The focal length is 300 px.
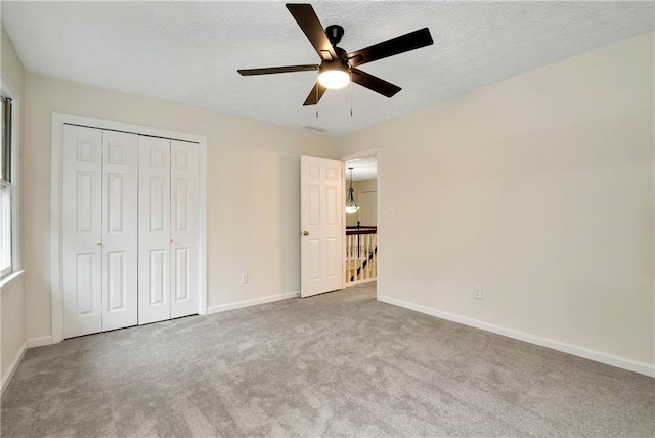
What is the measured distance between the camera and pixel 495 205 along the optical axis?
2926mm

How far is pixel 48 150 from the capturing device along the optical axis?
268 cm

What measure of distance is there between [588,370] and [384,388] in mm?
1549

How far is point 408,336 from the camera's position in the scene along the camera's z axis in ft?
9.32

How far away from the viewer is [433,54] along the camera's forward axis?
2.35 m

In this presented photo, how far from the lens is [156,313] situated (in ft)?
10.6

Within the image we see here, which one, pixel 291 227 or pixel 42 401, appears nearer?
pixel 42 401

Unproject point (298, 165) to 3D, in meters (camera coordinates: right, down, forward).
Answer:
(-0.42, -0.78, 4.32)

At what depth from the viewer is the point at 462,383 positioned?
2029 millimetres

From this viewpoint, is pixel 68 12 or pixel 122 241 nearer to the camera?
pixel 68 12

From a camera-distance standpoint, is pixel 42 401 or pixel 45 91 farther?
pixel 45 91

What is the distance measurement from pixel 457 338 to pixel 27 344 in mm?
3803

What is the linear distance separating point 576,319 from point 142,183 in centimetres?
421

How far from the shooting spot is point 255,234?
3902mm

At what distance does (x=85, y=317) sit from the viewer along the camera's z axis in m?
2.85

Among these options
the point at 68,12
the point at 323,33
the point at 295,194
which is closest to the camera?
the point at 323,33

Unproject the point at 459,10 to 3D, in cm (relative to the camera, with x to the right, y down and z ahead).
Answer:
(82, -130, 186)

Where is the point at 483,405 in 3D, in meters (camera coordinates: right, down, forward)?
(0.94, 1.12, 1.79)

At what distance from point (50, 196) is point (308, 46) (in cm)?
263

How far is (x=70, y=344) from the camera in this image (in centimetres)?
265

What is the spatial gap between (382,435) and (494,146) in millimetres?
2665

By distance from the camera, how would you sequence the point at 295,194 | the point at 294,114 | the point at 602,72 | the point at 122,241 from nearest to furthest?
the point at 602,72, the point at 122,241, the point at 294,114, the point at 295,194

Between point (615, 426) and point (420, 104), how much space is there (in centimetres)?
307
